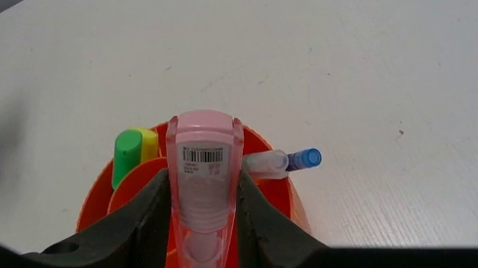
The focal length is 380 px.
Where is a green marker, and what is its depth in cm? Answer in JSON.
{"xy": [127, 157], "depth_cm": 23.5}
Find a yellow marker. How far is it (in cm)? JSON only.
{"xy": [150, 140], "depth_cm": 25.4}
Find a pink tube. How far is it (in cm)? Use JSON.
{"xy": [204, 170], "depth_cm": 13.3}
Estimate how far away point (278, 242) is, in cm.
8.1
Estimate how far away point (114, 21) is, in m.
0.536
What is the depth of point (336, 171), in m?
0.312
